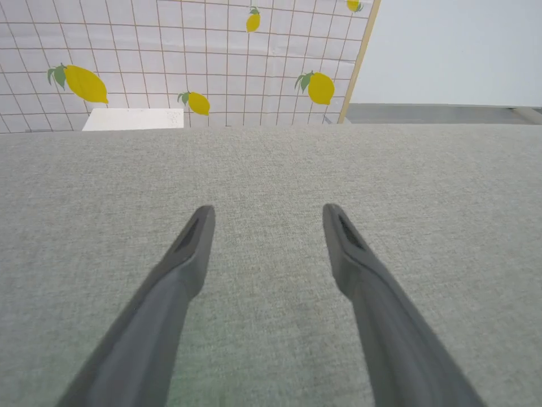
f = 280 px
- point <345, 358> z-depth: 10.9cm
- point <509, 154> observed depth: 26.3cm
- estimated depth of point <112, 32>: 53.7cm
- point <339, 150> depth value: 23.3cm
- estimated depth of point <489, 151>: 26.3cm
- point <462, 312> z distance from camera: 13.0cm
- point <129, 103> depth from viewpoint: 64.9cm
